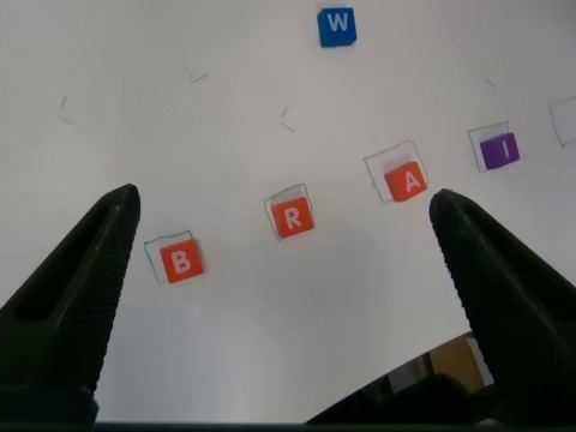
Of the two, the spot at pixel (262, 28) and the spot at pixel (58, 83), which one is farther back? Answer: spot at pixel (262, 28)
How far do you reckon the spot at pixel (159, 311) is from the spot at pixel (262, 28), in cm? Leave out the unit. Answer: 26.3
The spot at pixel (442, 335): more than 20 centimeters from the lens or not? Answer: Yes.
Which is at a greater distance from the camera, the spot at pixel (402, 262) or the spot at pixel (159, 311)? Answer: spot at pixel (402, 262)
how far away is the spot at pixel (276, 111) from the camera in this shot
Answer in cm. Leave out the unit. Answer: 34.8
